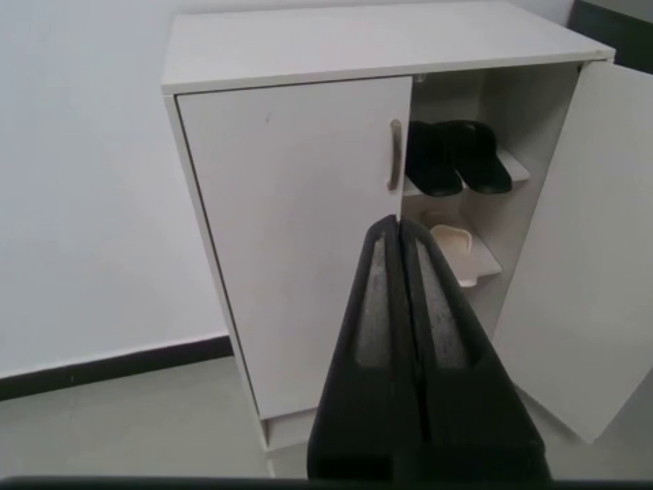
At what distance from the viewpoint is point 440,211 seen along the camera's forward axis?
976 mm

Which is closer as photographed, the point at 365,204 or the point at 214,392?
the point at 365,204

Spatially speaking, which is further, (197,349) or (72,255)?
(197,349)

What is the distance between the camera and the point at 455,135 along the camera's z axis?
745 millimetres

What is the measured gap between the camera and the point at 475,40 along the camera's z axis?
1.730 ft

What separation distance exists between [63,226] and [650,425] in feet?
4.33

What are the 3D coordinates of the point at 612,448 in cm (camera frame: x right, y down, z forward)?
(64.3, 45.8, 94.5)

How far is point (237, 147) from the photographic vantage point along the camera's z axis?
1.577ft

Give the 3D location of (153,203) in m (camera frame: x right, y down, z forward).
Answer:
(-0.311, -0.075, 0.836)

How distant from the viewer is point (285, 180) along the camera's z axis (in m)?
0.52

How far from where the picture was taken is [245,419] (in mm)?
1011

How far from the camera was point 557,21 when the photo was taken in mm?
769

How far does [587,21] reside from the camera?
73.1cm

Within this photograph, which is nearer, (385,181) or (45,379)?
(385,181)

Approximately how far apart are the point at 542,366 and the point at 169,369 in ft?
2.79

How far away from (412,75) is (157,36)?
1.326 ft

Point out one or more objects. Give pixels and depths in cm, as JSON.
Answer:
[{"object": "black slippers", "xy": [457, 155], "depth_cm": 72.0}]

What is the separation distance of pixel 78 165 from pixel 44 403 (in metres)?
0.62
